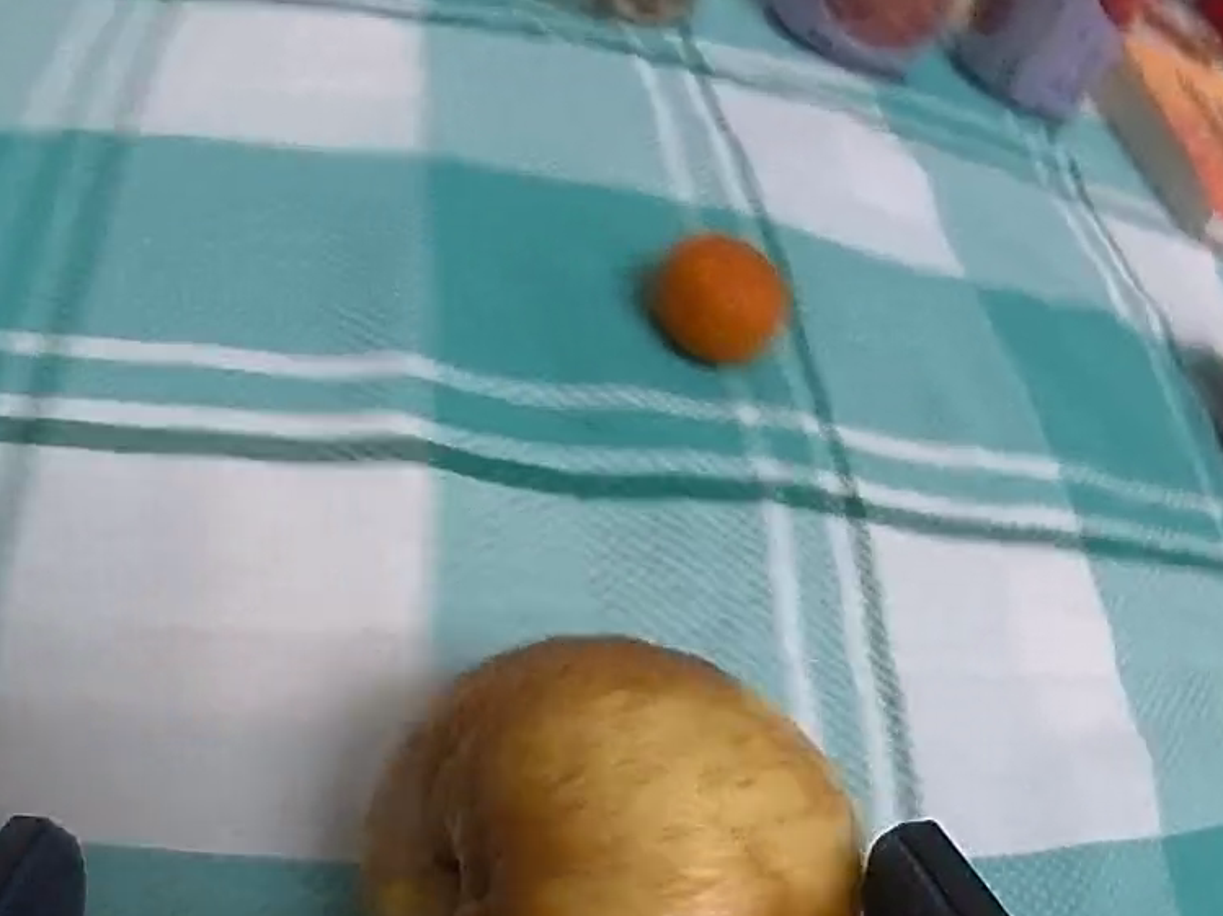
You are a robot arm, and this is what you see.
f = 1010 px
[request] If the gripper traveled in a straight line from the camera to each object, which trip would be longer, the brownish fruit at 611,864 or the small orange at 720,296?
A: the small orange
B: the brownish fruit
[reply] A
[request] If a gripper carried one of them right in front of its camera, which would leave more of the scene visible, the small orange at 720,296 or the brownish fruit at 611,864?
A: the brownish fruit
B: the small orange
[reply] B
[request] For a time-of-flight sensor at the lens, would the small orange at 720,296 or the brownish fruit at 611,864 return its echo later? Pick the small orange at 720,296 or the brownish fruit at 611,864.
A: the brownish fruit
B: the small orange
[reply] B
